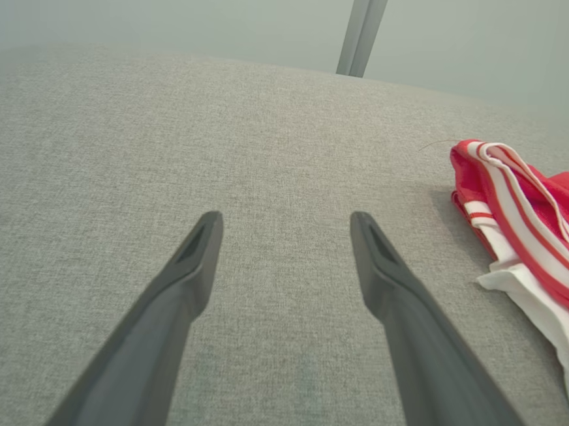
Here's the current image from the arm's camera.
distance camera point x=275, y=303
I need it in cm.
Approximately 16.9 centimetres.
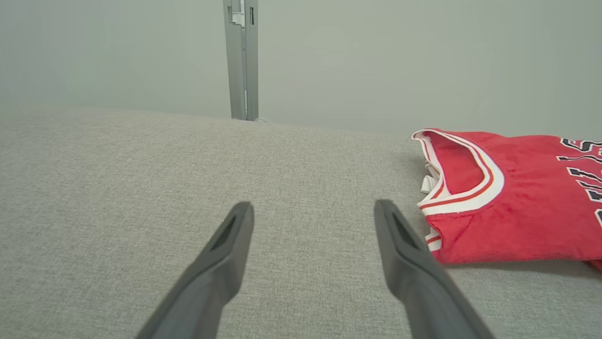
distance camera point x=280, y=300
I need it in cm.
Approximately 20.8 centimetres.
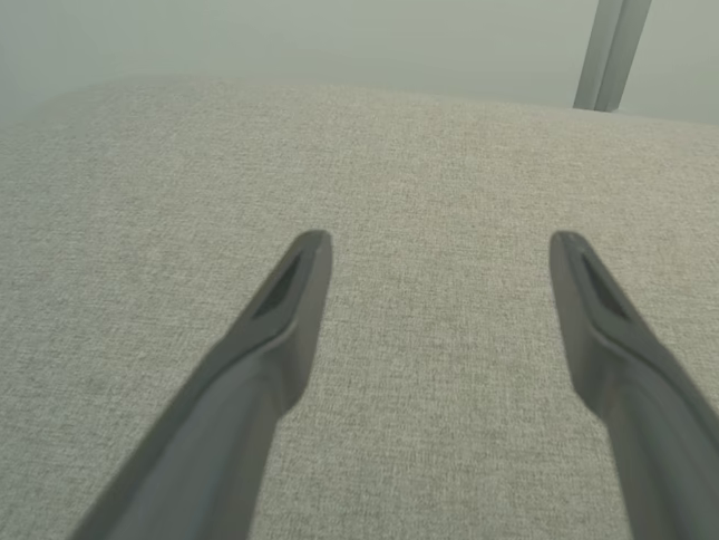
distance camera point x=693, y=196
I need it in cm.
Approximately 31.1 centimetres.
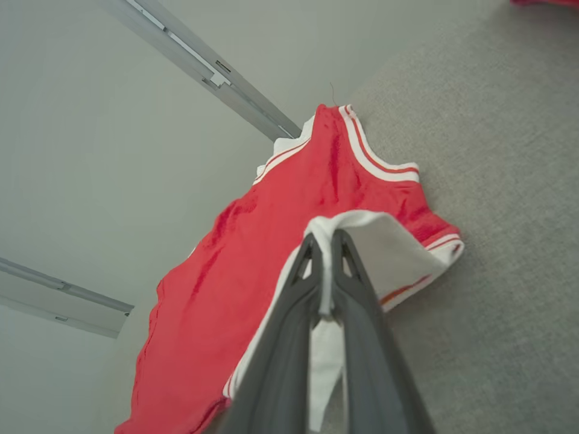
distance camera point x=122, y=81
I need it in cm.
Approximately 68.4 centimetres.
